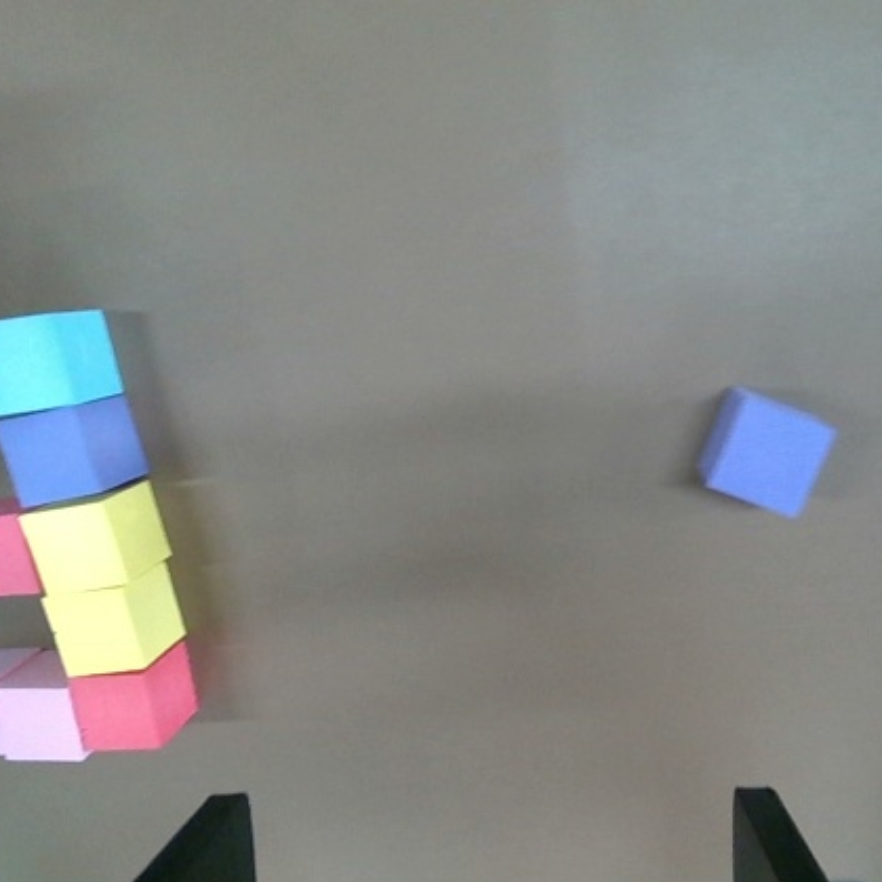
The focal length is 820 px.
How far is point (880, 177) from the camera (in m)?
0.51
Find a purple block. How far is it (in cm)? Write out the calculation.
Position in the image: (83, 451)
Edges: (62, 408), (80, 495)
Size in the image = √((80 − 62)² + (495 − 408)²) = 89 px
True size ≈ 5.9 cm
Distance from the camera = focal length × true size ÷ size in the image = 820 × 5.9 ÷ 89 = 54.4 cm
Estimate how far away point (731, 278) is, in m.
0.53
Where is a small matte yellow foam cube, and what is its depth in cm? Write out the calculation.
Position in the image: (95, 542)
Edges: (85, 499), (108, 586)
Size in the image = √((108 − 85)² + (586 − 499)²) = 90 px
True size ≈ 6.3 cm
Distance from the camera = focal length × true size ÷ size in the image = 820 × 6.3 ÷ 90 = 57.4 cm
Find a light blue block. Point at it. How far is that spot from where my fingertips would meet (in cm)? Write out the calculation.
Where the fingertips would meet: pixel (494, 805), depth ≈ 16.4 cm
Light blue block: pixel (53, 358), depth ≈ 52.2 cm
Ahead = object depth − fingertip depth = 52.2 − 16.4 = 35.8 cm
Right of the fingertips ≈ -30.9 cm
Down from the fingertips ≈ -15.6 cm
Straight-line distance = √(ahead² + right² + down²) = √(35.8² + (-30.9)² + (-15.6)²) = 49.8 cm
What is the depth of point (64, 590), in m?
0.56
